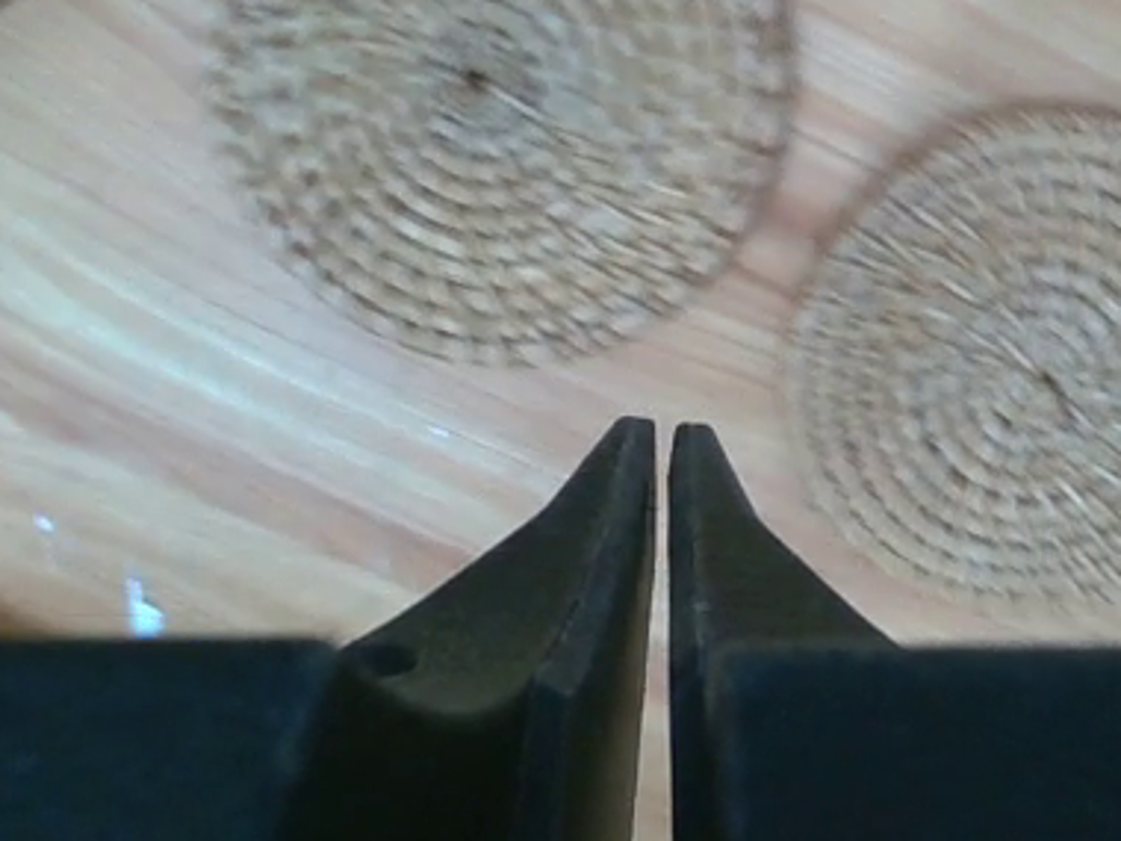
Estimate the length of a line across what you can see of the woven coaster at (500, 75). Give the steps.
True size ≈ 10.6 cm
Edges: (213, 66), (792, 66)
Size in the image = 792 - 213 = 579 px
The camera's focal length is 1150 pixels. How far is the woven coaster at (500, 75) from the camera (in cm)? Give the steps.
Distance from the camera = focal length * true size / size in the image = 1150 * 10.6 / 579 = 21.1 cm
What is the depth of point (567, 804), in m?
0.054
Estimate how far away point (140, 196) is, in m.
0.221
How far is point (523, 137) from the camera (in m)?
0.210
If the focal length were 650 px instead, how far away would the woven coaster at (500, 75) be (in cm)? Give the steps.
Distance from the camera = focal length * true size / size in the image = 650 * 10.6 / 579 = 11.9 cm
